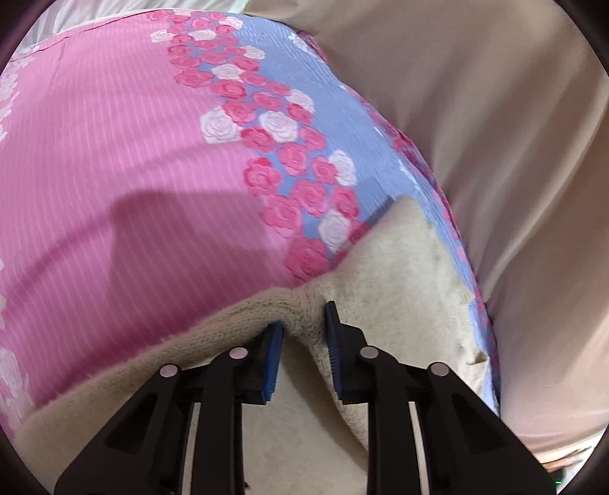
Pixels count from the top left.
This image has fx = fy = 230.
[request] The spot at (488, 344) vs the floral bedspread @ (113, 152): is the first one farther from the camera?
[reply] Yes
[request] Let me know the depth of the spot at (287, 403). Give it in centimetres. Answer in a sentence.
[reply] The distance between the lens and the spot at (287, 403) is 11.3 cm.
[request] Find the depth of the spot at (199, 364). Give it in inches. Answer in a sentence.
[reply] Along the camera's viewing axis, the spot at (199, 364) is 3.5 in out.
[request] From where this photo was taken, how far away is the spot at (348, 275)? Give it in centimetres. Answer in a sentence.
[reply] The spot at (348, 275) is at a depth of 15.3 cm.
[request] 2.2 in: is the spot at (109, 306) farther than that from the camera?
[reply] Yes
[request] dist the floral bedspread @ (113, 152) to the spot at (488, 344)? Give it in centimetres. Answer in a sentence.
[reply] The straight-line distance between the floral bedspread @ (113, 152) and the spot at (488, 344) is 68.6 cm.
